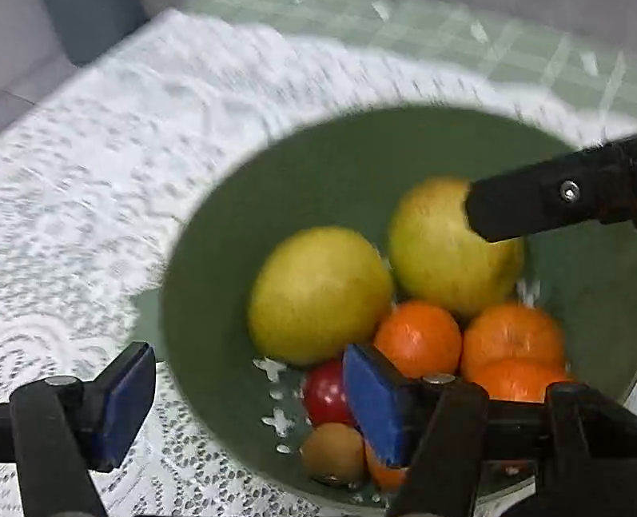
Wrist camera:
Q: depth from camera for the spot at 77,68
Roughly is fine.
A: 145 centimeters, roughly.
Q: Does the spot at 439,459 lie beyond 10 centimeters of the camera? Reply YES or NO.
A: NO
Q: How much distance separates the camera from the spot at 128,216? Roughly is fine.
A: I'd say 38 centimeters.
